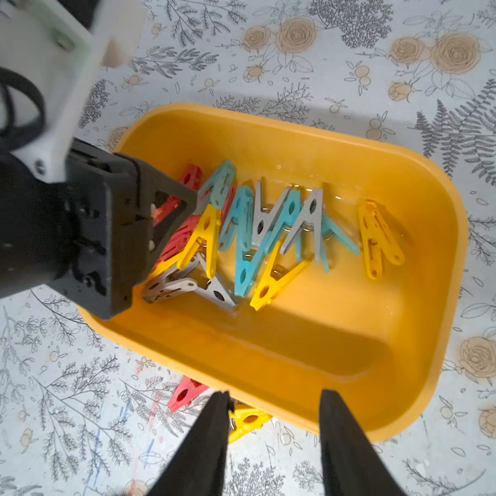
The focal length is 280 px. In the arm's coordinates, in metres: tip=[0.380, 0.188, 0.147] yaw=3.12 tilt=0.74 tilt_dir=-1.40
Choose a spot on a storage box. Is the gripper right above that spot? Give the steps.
Storage box: pixel (427, 215)
Where the gripper would land: (303, 361)
Gap right in the image ≈ 0.091 m
Gap up in the image ≈ 0.095 m
Image right, in the arm's axes = (cos(yaw), sin(yaw)) = (cos(3.12), sin(3.12)) = (-1.000, 0.022)
Image up, in the arm's axes = (-sin(yaw), cos(yaw)) = (-0.022, -1.000)
Move = gap right * image right + gap up * image up = 0.091 * (-1.000, 0.022) + 0.095 * (-0.022, -1.000) = (-0.093, -0.093) m
New position = tip + move = (0.380, 0.188) + (-0.093, -0.093) = (0.287, 0.095) m
Length of the move = sqrt((-0.093)^2 + (-0.093)^2) = 0.132 m
Lined up (within 0.02 m)? 0.132 >= 0.02, so no
